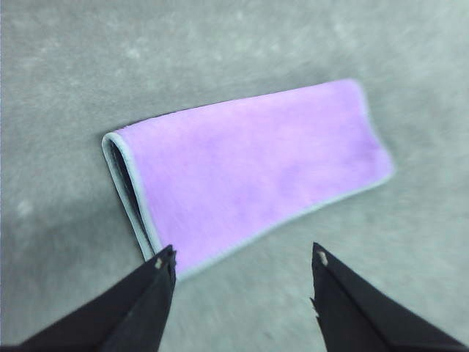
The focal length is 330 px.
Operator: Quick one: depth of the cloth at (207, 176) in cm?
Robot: 25.8
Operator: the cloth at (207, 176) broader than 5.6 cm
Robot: Yep.
